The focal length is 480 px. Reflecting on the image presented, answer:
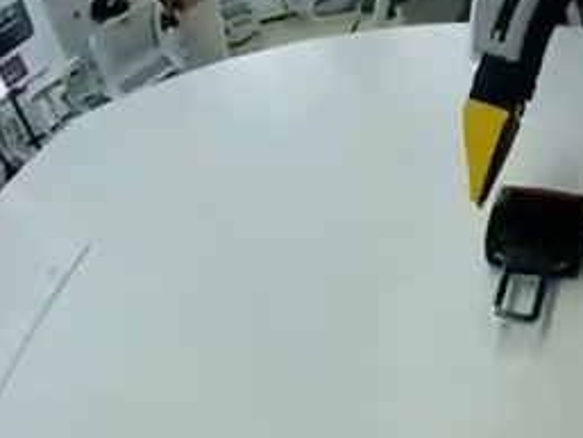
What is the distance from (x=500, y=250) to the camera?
217mm

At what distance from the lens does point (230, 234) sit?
0.328 metres

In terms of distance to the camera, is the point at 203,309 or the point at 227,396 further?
the point at 203,309

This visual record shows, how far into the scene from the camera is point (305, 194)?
334mm

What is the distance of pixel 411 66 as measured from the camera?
47.2 centimetres

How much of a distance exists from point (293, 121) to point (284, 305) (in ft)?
0.752

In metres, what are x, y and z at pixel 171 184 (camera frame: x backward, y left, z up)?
(-0.428, 0.109, 0.036)

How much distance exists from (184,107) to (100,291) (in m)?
0.321

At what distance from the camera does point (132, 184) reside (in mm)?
468

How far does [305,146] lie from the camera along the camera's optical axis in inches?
15.39

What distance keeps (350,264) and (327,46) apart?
0.437m

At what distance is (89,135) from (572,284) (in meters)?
0.708

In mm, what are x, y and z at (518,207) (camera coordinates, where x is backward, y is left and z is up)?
(-221, -110, 10)

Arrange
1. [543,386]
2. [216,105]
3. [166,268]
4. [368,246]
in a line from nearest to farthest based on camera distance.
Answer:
[543,386] < [368,246] < [166,268] < [216,105]

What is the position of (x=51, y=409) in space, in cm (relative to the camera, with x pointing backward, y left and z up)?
(-27.3, 16.6, -10.3)

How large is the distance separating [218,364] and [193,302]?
0.183 ft

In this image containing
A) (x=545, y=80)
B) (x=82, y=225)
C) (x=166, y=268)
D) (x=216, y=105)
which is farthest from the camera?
(x=216, y=105)

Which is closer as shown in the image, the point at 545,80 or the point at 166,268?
the point at 166,268

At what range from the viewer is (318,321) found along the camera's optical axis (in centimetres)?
23.9

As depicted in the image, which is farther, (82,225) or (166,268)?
(82,225)

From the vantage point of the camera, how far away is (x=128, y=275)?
0.342 m

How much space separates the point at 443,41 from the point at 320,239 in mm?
350

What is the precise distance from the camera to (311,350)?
22.6cm
